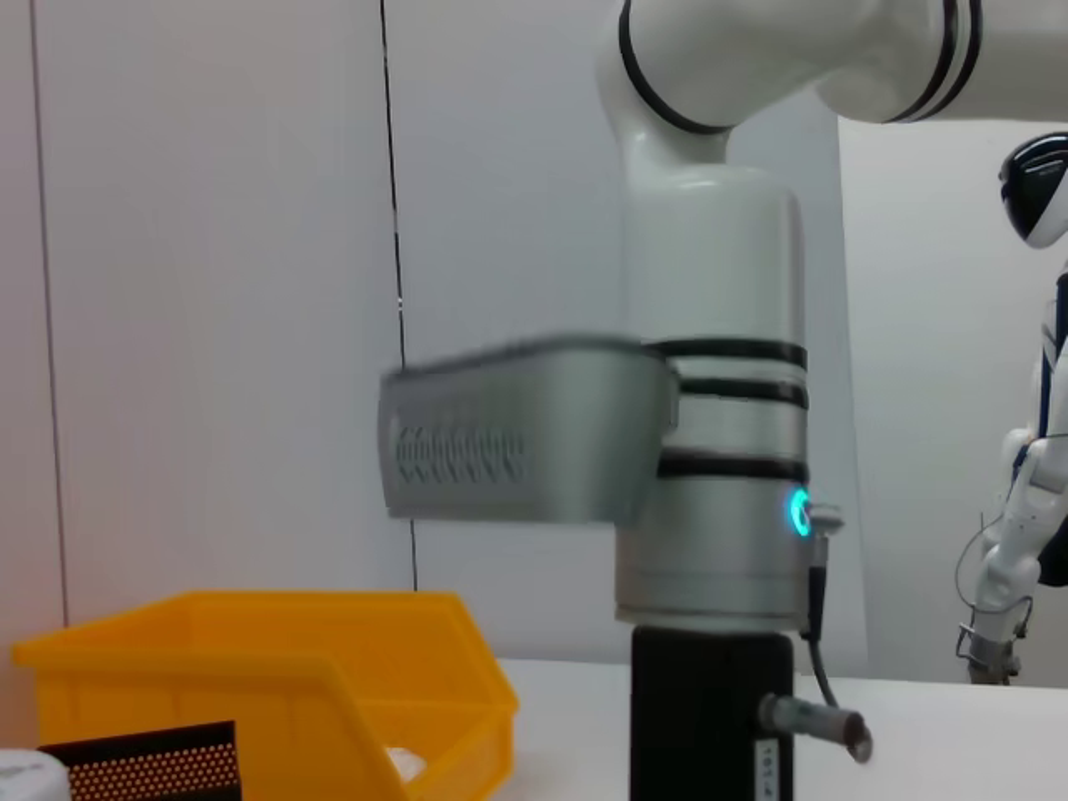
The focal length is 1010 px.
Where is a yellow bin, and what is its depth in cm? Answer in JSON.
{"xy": [327, 680], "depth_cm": 44.8}
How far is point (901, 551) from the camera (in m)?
2.34
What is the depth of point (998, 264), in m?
2.27
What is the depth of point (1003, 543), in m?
1.79
